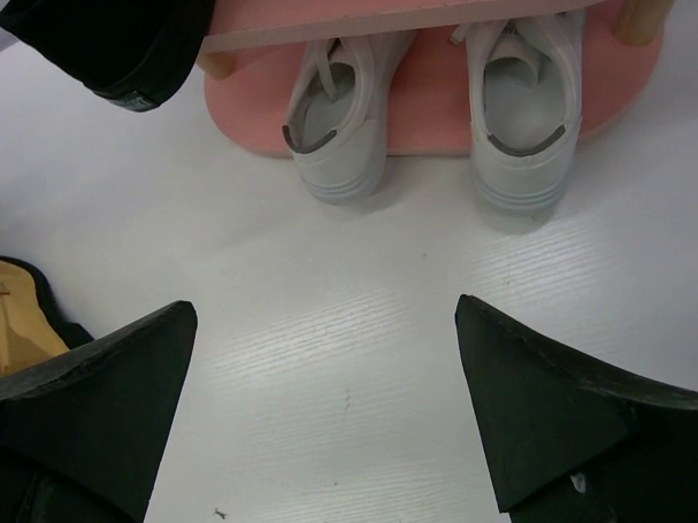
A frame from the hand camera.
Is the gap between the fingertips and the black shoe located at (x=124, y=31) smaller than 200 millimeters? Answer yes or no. Yes.
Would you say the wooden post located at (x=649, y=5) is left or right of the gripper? Right.
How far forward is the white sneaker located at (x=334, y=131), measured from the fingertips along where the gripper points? 176 millimeters.
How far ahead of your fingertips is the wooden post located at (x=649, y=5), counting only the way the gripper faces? 228 millimeters.
